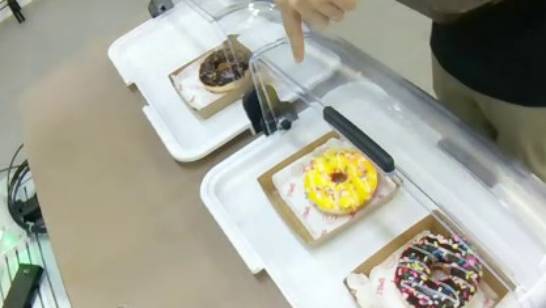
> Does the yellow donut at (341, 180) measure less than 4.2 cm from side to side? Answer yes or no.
No.
